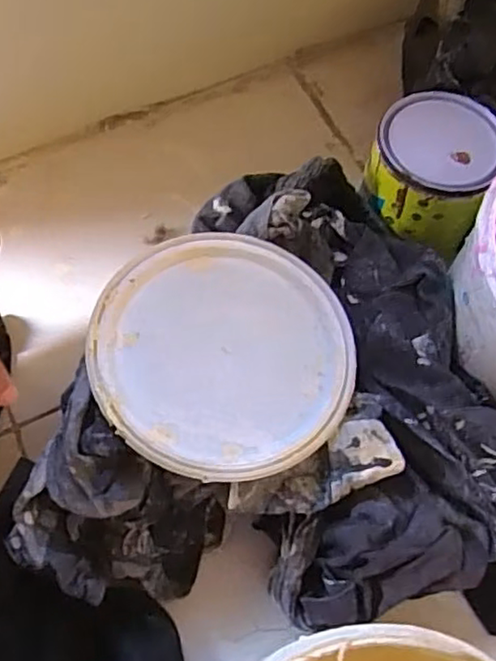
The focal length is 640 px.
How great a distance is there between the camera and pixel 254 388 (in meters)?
0.425

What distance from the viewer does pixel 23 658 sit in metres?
0.434

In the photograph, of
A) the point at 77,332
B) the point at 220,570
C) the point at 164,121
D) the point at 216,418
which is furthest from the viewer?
the point at 164,121

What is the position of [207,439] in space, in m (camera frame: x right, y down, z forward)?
(-0.026, 0.069, 0.404)

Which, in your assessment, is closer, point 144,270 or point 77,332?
point 144,270

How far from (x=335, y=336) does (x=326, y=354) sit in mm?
15

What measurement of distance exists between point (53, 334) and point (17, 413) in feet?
0.261

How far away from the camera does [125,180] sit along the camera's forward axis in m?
0.637

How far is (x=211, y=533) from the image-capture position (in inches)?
19.25

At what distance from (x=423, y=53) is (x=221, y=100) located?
0.680ft

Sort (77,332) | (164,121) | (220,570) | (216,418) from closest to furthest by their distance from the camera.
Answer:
(216,418), (220,570), (77,332), (164,121)

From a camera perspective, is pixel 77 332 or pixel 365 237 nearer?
pixel 365 237

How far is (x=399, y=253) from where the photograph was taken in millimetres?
484

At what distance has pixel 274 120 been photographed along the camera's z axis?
667 mm

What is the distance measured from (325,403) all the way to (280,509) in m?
0.074

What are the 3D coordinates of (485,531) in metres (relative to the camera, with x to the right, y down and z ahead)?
(0.155, 0.132, 0.420)

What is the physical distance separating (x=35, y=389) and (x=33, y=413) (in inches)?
0.84

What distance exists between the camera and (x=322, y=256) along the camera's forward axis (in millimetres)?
491

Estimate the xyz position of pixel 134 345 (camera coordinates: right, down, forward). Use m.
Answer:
(-0.076, 0.010, 0.422)

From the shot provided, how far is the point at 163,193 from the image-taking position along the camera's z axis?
2.066 feet

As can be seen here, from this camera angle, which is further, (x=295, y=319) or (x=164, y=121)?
(x=164, y=121)

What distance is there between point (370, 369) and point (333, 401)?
47mm

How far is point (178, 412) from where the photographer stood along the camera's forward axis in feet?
1.342
